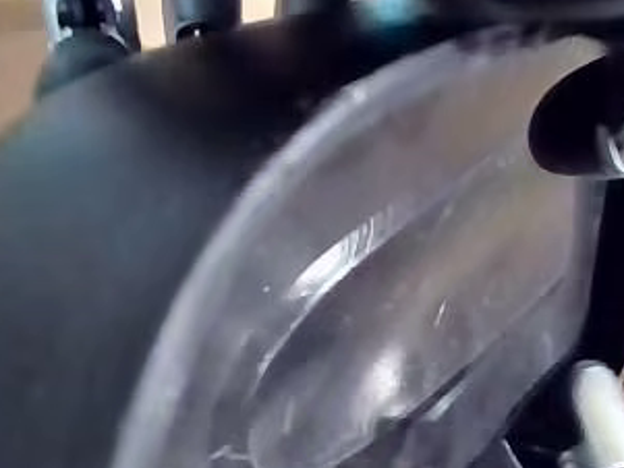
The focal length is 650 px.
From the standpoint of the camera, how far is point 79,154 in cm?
8.0

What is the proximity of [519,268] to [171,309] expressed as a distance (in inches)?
5.80

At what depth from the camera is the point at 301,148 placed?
2.96 inches

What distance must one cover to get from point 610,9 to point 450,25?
0.038m

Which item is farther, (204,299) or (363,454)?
(363,454)

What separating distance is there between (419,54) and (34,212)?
5.6 cm

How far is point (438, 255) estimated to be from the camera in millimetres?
156

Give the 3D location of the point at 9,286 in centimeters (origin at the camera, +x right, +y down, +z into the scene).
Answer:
(-3.7, 0.6, 7.6)

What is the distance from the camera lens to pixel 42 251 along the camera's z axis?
7.6 centimetres

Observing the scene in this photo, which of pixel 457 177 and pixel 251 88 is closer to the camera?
pixel 251 88

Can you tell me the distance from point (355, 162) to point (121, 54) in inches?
1.93

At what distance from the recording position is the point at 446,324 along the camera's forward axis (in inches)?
6.82

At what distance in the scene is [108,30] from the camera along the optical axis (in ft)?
0.375

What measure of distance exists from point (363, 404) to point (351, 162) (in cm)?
7.0

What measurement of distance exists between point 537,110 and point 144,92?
6.8 centimetres

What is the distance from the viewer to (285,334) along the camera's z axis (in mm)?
136

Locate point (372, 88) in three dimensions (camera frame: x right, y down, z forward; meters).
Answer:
(0.008, -0.019, 0.083)

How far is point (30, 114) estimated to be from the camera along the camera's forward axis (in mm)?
93

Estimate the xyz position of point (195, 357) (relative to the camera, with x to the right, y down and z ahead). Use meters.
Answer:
(-0.019, 0.020, 0.104)

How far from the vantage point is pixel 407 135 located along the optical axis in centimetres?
13.4
